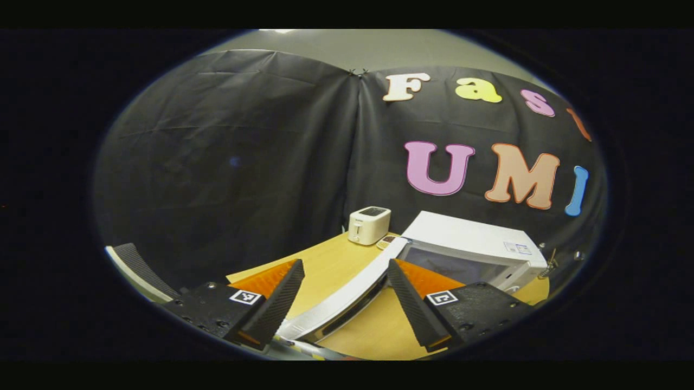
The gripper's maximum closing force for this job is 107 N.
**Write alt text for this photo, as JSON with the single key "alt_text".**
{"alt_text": "Fisheye view of two black and orange gripper fingers over a wooden table with white appliances, in front of a black curtain with colourful letters."}

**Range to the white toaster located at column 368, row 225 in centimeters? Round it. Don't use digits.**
sixty-eight centimetres

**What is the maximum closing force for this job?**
The maximum closing force is 107 N.

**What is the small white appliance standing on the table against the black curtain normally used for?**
Toasting bread

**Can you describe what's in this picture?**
A fisheye camera view shows a two-fingered gripper above a light wooden table holding white kitchen appliances, with large colourful letters on a black curtain behind.

